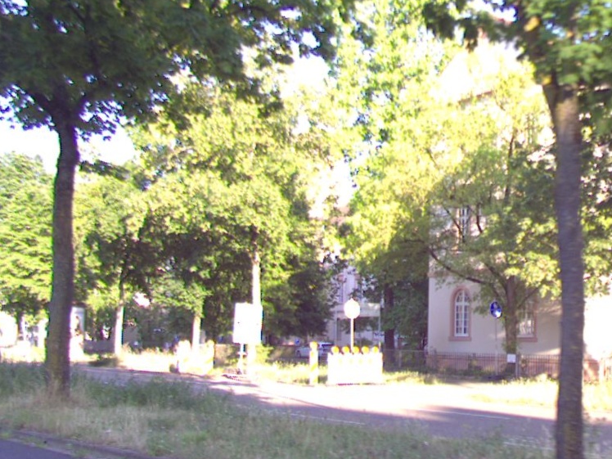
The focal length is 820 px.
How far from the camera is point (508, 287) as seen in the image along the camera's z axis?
30.2m

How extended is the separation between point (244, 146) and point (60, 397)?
2556 cm

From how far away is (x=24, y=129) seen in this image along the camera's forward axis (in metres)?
14.5

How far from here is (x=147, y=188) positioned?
38.7 metres

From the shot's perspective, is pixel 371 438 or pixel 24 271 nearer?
pixel 371 438

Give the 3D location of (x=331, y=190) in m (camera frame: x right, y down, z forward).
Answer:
(1.28, -1.74, 38.07)

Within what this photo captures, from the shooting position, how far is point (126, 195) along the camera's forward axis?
1595 inches

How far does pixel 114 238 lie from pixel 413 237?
1676 centimetres

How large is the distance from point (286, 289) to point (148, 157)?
14.4 meters

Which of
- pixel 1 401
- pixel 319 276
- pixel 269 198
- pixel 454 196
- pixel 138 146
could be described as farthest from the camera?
pixel 319 276

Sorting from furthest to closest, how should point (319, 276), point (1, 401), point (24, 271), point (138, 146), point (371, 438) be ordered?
point (24, 271), point (319, 276), point (138, 146), point (1, 401), point (371, 438)

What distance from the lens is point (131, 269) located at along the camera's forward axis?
53.6m

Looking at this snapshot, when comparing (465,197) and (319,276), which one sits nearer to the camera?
(465,197)

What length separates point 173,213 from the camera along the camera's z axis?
120 feet

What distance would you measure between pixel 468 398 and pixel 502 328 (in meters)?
12.3

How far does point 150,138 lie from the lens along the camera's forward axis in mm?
37577

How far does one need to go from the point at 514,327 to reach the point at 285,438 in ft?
74.3

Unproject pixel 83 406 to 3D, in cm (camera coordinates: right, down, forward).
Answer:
(-346, 277, 1378)

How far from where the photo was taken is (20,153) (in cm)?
7725

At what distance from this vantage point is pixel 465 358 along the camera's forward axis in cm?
3577

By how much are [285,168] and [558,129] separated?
31.8 meters

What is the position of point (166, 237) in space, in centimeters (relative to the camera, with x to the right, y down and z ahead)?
(-674, 49, 4358)

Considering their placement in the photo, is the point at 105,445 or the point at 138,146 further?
the point at 138,146
